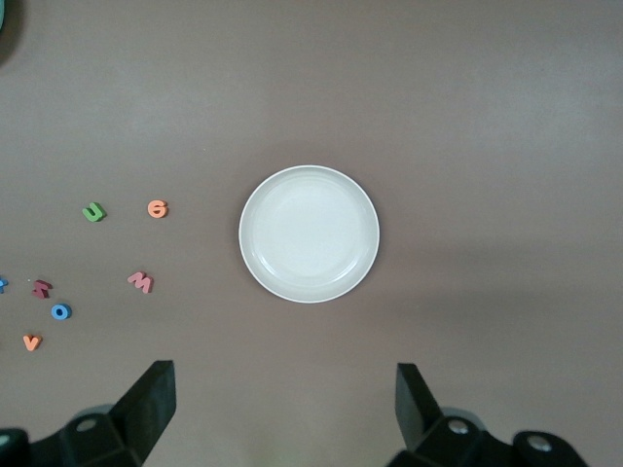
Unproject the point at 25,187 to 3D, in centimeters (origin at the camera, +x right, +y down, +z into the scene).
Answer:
(-42.2, -7.0, 54.6)

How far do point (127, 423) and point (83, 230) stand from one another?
533 millimetres

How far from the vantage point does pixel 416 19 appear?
501mm

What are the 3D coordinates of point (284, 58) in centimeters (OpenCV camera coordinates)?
(-4.0, -24.0, 51.1)

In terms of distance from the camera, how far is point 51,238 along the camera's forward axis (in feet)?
1.838

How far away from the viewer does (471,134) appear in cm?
52.9

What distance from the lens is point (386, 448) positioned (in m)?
0.624

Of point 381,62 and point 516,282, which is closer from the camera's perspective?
point 381,62

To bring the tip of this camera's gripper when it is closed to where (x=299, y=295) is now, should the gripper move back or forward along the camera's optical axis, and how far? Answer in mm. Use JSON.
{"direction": "forward", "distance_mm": 393}

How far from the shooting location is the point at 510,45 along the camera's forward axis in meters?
0.506

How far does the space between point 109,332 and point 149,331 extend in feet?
0.209

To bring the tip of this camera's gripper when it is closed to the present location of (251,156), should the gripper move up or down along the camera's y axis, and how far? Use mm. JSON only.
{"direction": "up", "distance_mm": 172}

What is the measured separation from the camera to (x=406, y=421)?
0.434ft

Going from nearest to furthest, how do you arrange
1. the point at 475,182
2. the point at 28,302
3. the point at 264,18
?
the point at 264,18, the point at 475,182, the point at 28,302

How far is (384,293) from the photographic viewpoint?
22.58 inches

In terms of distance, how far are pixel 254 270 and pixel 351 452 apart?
356 millimetres

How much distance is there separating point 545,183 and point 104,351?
72.0cm

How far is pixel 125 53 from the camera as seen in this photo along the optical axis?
1.674 feet

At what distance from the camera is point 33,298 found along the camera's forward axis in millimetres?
578

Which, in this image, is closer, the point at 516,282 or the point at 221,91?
the point at 221,91

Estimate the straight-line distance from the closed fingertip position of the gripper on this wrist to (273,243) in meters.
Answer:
0.397

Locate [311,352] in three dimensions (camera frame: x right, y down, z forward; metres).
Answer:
(-0.003, 0.185, 0.593)

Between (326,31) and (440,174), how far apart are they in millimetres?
252

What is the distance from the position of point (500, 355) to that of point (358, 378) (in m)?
0.228

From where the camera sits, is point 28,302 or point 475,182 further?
point 28,302

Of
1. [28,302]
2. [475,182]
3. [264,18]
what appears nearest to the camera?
[264,18]

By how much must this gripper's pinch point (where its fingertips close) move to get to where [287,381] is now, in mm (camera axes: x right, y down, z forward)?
(-31, 176, 439)
